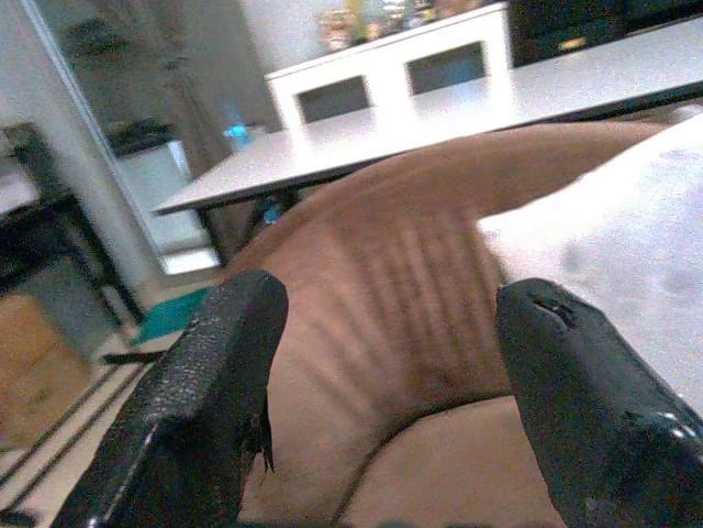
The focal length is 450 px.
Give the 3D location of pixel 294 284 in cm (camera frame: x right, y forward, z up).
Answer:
(-8.6, 60.9, -2.9)

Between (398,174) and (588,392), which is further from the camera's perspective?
(398,174)

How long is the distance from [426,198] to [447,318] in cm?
17.7

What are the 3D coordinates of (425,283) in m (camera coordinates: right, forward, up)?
(0.097, 0.647, -0.029)

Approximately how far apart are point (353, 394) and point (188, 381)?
1.900 feet

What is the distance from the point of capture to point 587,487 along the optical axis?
6.7 centimetres

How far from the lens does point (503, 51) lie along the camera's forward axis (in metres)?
1.26

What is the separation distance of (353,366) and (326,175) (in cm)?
36.6

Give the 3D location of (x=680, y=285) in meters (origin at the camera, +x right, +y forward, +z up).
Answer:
(0.218, 0.303, -0.015)

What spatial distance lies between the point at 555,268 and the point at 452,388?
383 millimetres

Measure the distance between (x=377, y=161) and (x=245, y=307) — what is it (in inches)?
29.20

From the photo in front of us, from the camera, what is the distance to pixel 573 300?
0.08m

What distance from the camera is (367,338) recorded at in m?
0.64

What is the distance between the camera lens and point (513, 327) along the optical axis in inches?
3.63

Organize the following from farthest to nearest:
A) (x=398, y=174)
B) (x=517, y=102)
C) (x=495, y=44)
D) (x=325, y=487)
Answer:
(x=495, y=44), (x=517, y=102), (x=398, y=174), (x=325, y=487)

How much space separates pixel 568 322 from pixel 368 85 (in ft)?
4.54

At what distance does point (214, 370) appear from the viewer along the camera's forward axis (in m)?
0.07

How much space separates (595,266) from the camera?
0.33 m

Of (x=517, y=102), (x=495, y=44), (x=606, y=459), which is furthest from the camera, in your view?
(x=495, y=44)

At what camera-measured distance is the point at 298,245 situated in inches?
25.19

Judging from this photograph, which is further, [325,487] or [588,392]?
[325,487]

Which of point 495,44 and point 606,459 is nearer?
point 606,459

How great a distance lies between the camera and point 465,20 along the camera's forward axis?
1.24m
